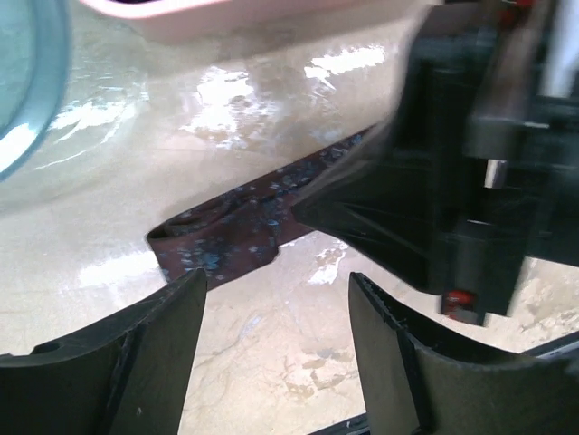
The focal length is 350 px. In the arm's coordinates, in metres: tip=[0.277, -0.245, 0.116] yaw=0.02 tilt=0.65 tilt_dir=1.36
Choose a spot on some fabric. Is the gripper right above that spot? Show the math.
Fabric: pixel (232, 235)
Going straight down, the gripper lands at: (260, 237)
Error right in the picture: about -0.017 m
Error up in the picture: about 0.003 m
Picture right, in the arm's axes = (cos(yaw), sin(yaw)) = (cos(0.02), sin(0.02)) = (1.000, 0.020)
Picture up, in the arm's axes = (-sin(yaw), cos(yaw)) = (-0.020, 1.000)
Move = error right * picture right + error up * picture up = -0.017 * (1.000, 0.020) + 0.003 * (-0.020, 1.000) = (-0.017, 0.003) m
New position = tip + move = (0.277, -0.245) + (-0.017, 0.003) = (0.260, -0.242) m
Distance to move = sqrt((-0.017)^2 + 0.003^2) = 0.017 m
Lined up (within 0.02 m)? 0.017 < 0.02, so yes
